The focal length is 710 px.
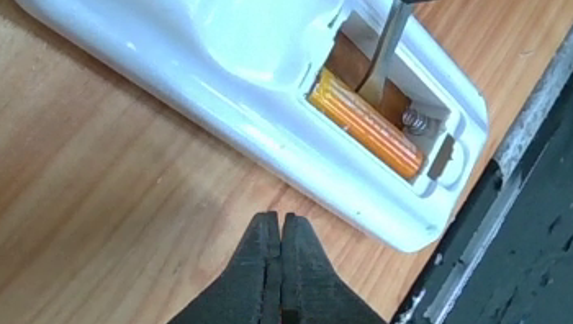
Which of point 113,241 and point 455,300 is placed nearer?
point 113,241

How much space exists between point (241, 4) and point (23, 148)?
0.154ft

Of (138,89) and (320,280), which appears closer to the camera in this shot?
(320,280)

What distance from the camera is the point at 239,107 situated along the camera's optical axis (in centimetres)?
13.0

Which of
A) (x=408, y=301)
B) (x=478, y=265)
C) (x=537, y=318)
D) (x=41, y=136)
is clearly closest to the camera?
(x=41, y=136)

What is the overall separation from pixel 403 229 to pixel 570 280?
13.4 centimetres

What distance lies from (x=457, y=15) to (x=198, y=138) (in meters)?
0.092

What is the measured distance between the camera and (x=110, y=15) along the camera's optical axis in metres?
0.113

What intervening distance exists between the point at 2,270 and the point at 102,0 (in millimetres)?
54

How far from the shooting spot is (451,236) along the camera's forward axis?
8.89 inches

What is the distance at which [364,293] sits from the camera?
0.670 feet

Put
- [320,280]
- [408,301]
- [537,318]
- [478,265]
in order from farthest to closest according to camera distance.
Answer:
[537,318] → [478,265] → [408,301] → [320,280]

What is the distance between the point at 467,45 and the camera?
20.8cm

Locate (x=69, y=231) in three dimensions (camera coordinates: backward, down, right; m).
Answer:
(-0.138, 0.013, -0.042)

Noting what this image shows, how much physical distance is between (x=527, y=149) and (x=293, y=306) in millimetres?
172

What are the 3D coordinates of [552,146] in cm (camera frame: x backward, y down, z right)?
(-25.3, -0.6, 9.5)

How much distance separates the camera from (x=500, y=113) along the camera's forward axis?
0.750ft

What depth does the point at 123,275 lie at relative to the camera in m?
0.148

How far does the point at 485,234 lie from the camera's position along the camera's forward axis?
239 millimetres

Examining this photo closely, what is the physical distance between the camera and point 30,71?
12.4 cm

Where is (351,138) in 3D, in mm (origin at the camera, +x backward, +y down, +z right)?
(-155, -5, 14)

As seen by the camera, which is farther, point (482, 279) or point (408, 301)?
point (482, 279)

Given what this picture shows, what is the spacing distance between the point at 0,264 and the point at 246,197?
2.24 inches
